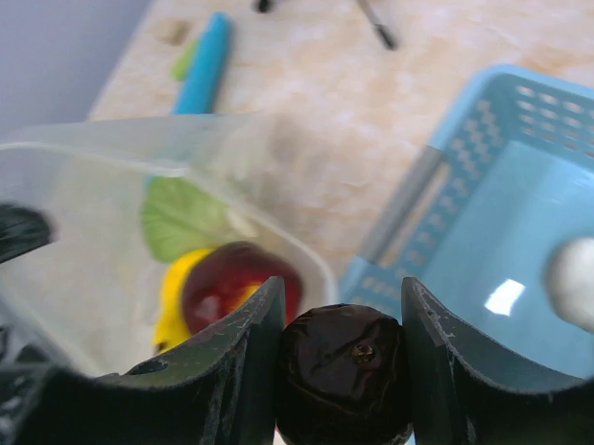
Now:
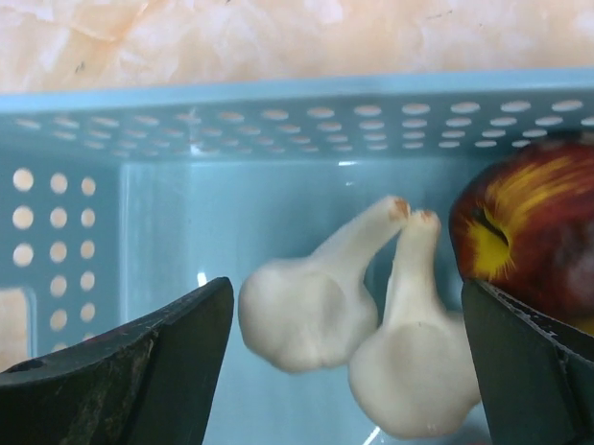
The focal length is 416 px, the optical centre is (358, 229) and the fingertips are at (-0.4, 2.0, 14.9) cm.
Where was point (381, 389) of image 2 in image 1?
out of view
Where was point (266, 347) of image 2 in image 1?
[558, 288]
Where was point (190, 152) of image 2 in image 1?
[576, 150]
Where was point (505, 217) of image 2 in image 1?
out of view
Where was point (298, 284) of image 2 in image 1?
out of view
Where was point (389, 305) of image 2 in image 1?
out of view
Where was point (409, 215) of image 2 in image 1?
out of view
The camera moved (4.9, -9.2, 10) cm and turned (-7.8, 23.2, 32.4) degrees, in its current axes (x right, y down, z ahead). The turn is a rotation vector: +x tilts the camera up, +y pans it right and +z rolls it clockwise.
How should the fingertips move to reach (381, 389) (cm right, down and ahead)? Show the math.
In image 1: out of view, so can't triangulate
Depth: about 17.1 cm
Right of the camera = (x - centre x) * depth / focal length = (381 - 358) * 17.1 / 416 = 0.9 cm
Down from the camera = (y - centre y) * depth / focal length = (389 - 229) * 17.1 / 416 = 6.6 cm
From the fingertips = (right, down, depth) - fingertips = (0.9, 6.6, 17.1) - (-0.4, 2.0, 14.9) = (1.3, 4.6, 2.2) cm
Would the fingertips close on that exact spot? no
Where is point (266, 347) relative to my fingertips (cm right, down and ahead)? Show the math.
In image 1: (558, 288)
Lens distortion: small
Corrected for the turn = (558, 288) rotated by (7.8, -23.2, -32.4) degrees = (369, 169)
Parallax in y = 169 - 347 = -178 px
Pixels from centre = 169 - 229 = -60 px
Depth = (focal length * move down - pixels from centre * move ahead) / parallax = (416 * (-9.2) - (-60) * 10) / (-178) = (-3827.2 - (-600)) / (-178) = -3227.2 / (-178) = 18.1 cm
Right of the camera = (x - centre x) * depth / focal length = (266 - 358) * 18.1 / 416 = -4.0 cm
Down from the camera = (y - centre y) * depth / focal length = (347 - 229) * 18.1 / 416 = 5.1 cm
From the fingertips = (right, down, depth) - fingertips = (-4.0, 5.1, 18.1) - (-0.4, 2.0, 14.9) = (-3.6, 3.1, 3.2) cm
Would the fingertips close on that exact spot? no
